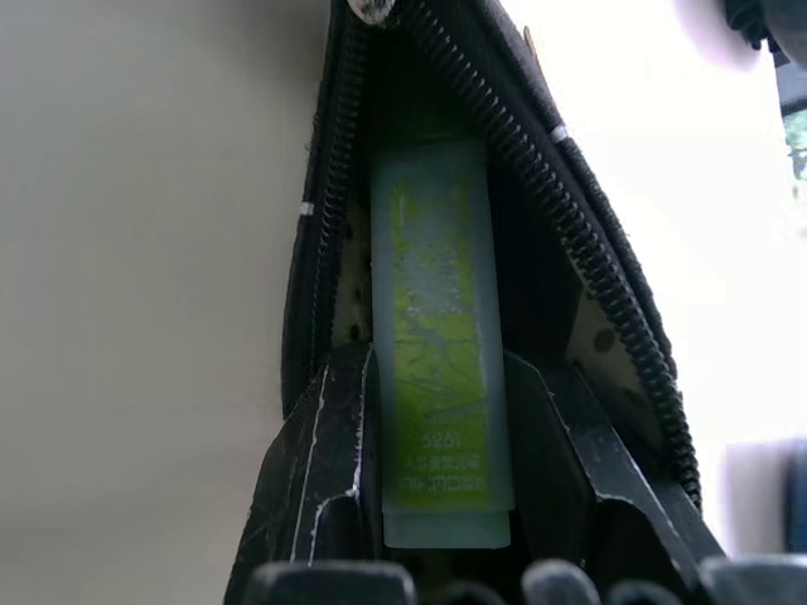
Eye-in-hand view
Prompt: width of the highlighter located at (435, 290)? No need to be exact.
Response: 2 cm

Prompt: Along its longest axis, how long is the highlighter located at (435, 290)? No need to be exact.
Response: 7 cm

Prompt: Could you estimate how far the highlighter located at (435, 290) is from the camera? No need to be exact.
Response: 9 cm

